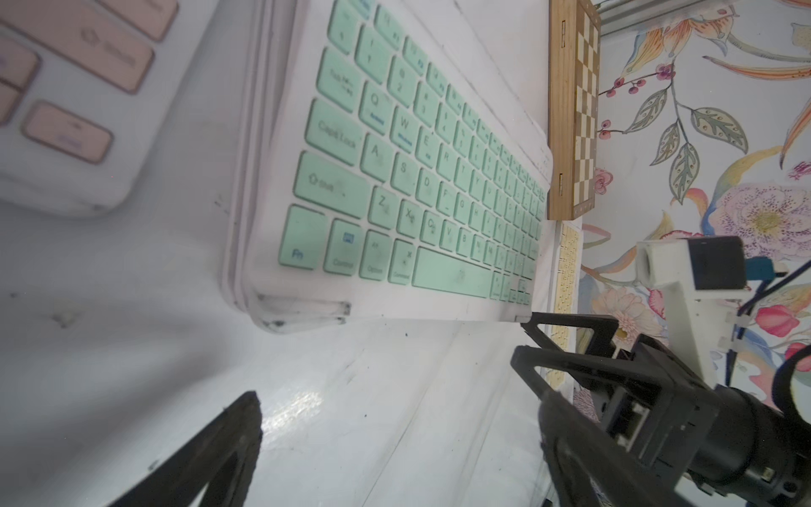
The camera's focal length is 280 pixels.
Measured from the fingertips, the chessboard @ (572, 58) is 0.385 meters away.
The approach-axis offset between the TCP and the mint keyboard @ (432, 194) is 0.075 meters.
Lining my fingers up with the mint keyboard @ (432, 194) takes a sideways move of 0.015 meters to the right.
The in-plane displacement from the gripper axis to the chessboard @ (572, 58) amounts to 0.192 meters to the right and 0.121 meters up.
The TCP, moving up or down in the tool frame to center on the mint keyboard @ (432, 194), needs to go 0.046 meters up.
